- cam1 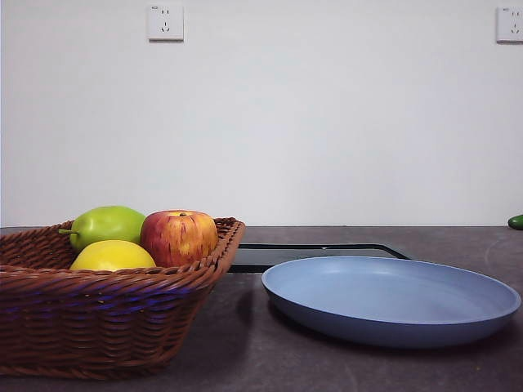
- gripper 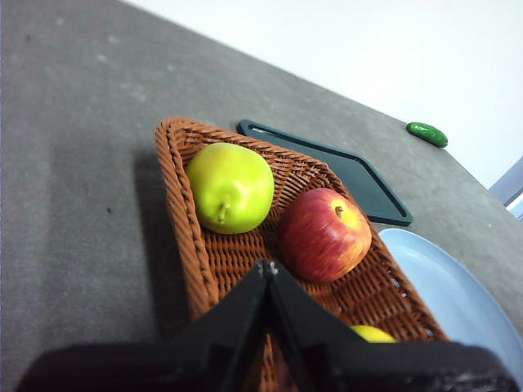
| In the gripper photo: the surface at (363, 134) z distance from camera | 31.5 inches |
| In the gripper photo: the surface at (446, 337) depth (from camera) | 10.8 inches |
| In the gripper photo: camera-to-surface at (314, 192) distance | 12.0 inches |
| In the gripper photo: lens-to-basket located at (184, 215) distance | 8.8 inches |
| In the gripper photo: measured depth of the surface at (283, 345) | 3.7 inches |
